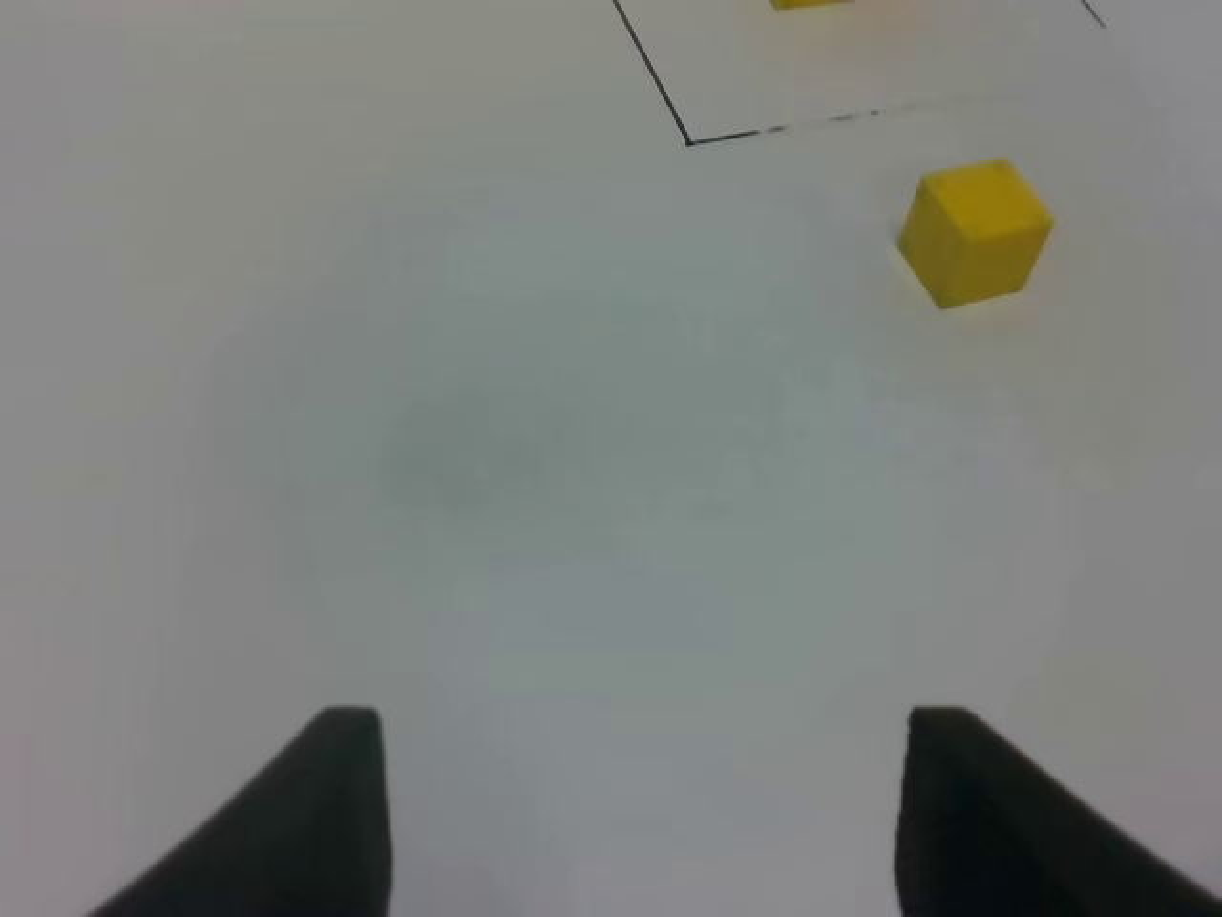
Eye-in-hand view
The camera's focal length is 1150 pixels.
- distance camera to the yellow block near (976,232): 17.7 in
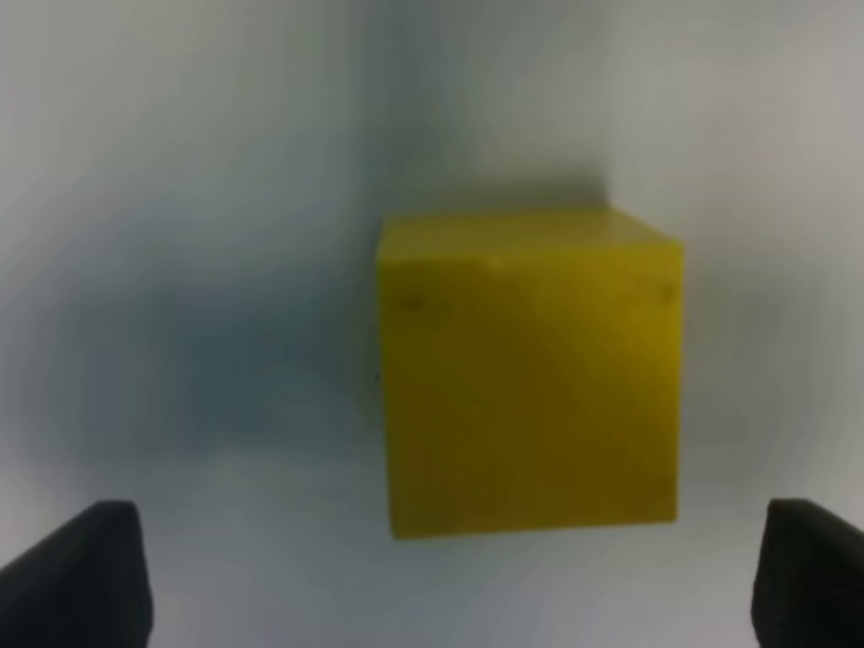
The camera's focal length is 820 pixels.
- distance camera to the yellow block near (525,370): 4.4 in
